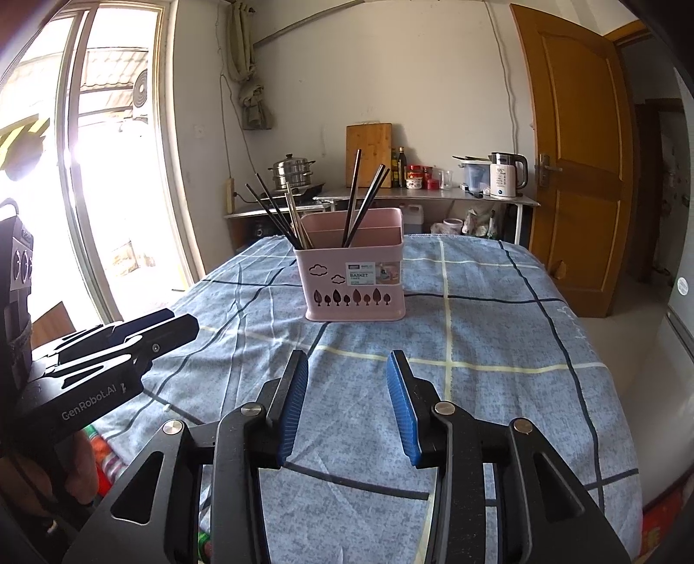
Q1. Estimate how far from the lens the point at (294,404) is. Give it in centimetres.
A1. 9.0 centimetres.

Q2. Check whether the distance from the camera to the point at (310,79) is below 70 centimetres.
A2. No.

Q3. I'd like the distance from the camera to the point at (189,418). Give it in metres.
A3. 0.234 metres.

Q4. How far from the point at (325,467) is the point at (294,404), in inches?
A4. 5.8 inches.

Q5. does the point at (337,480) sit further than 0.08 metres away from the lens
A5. Yes.

